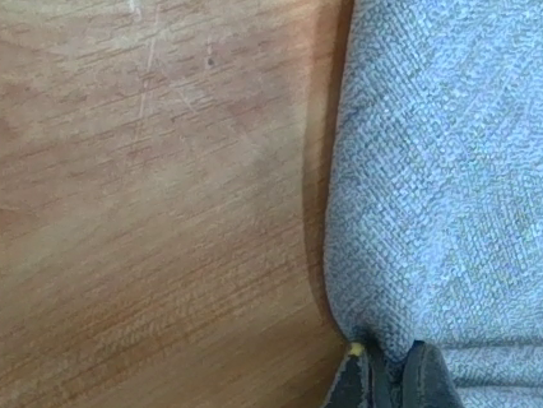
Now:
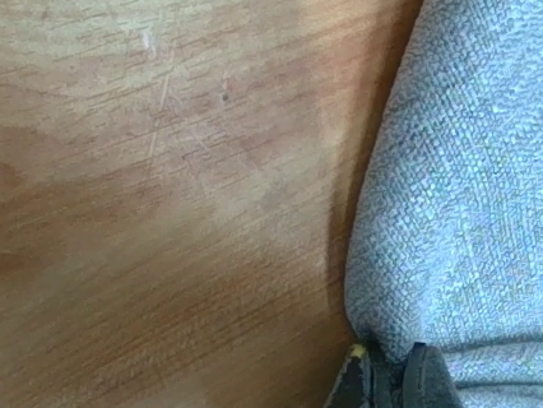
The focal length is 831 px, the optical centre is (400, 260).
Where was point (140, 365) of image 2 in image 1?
[140, 332]
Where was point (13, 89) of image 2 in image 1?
[6, 46]
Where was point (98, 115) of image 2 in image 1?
[88, 74]
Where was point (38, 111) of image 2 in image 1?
[31, 68]
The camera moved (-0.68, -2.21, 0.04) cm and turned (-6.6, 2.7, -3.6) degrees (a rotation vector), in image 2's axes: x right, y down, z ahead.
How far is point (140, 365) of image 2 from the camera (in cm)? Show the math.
In image 1: (140, 332)
Lens distortion: small
With the camera's turn undone = (140, 332) rotated by (6.6, -2.7, 3.6) degrees = (96, 219)
Disparity in y = 219 − 365 = -146 px
Pixels from centre = 219 − 260 = -41 px
Depth = (focal length × move down − pixels from centre × move ahead) ÷ disparity = (831 × (-2.21) − (-41) × 0.04) ÷ (-146) = (-1836.51 − (-1.64)) ÷ (-146) = -1834.87 ÷ (-146) = 12.6 cm
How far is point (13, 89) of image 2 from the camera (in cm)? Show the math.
In image 1: (6, 46)
Lens distortion: small
With the camera's turn undone = (6, 46) rotated by (6.6, -2.7, 3.6) degrees = (-42, -94)
Disparity in y = -94 − 89 = -183 px
Pixels from centre = -94 − 260 = -354 px
Depth = (focal length × move down − pixels from centre × move ahead) ÷ disparity = (831 × (-2.21) − (-354) × 0.04) ÷ (-183) = (-1836.51 − (-14.16)) ÷ (-183) = -1822.35 ÷ (-183) = 10.0 cm
